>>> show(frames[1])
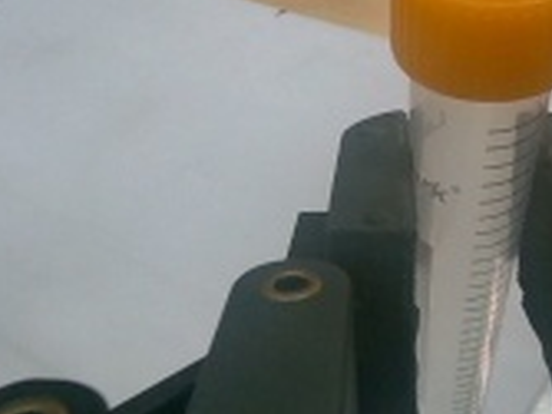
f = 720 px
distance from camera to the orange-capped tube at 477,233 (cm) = 8.3
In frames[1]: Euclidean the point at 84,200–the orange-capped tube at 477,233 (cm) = 30.5
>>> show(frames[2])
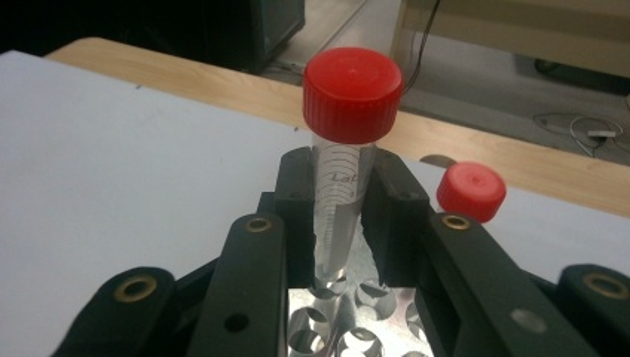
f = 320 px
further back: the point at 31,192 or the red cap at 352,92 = point at 31,192
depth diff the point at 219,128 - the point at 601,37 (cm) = -79.5
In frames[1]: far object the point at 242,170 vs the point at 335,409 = point at 242,170
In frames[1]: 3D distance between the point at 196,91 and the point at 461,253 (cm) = 35.0
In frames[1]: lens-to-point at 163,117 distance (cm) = 40.8
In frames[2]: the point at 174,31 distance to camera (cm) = 131.7
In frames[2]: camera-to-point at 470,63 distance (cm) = 187.3
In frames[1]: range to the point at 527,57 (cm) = 6.2
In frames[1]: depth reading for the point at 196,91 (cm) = 42.3
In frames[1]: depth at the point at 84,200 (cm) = 36.7
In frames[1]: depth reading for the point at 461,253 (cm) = 8.6
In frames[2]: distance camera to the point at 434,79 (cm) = 172.8
